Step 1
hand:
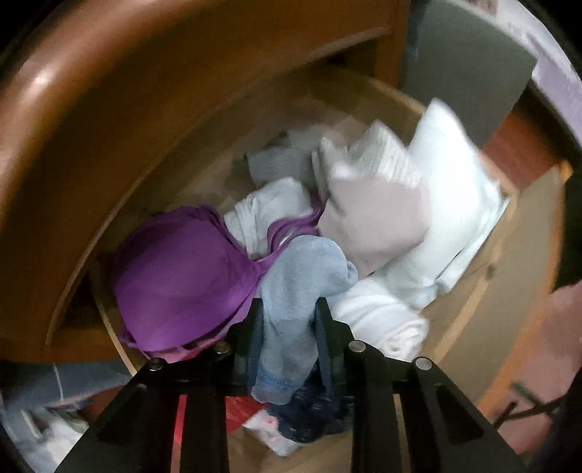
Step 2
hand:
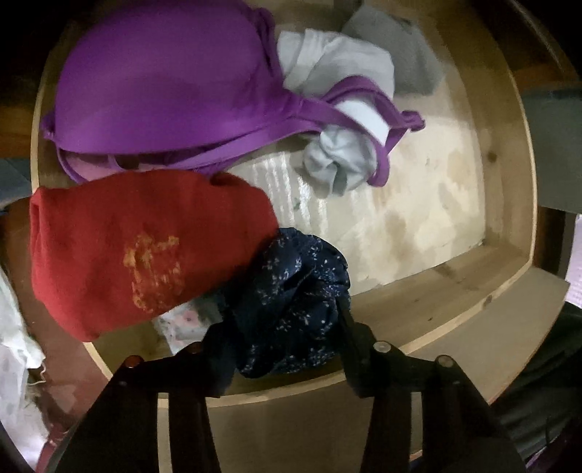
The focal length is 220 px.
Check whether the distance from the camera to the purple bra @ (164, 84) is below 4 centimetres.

No

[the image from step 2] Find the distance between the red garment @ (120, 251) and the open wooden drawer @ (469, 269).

23.5 centimetres

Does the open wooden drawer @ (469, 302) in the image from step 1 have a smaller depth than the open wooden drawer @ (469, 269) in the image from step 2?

Yes

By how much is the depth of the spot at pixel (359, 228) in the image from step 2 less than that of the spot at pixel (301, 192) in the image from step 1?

2.8 centimetres

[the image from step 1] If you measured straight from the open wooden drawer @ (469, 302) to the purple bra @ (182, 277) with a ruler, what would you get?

21.8 centimetres

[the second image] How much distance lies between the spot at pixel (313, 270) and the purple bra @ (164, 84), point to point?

11.3 centimetres

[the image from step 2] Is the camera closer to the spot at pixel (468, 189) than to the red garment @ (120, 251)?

No

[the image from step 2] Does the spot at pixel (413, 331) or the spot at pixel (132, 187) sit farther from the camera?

The spot at pixel (413, 331)

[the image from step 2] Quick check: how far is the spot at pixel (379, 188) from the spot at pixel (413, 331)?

10.0 centimetres

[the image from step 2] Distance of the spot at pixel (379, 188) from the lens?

14.9 centimetres

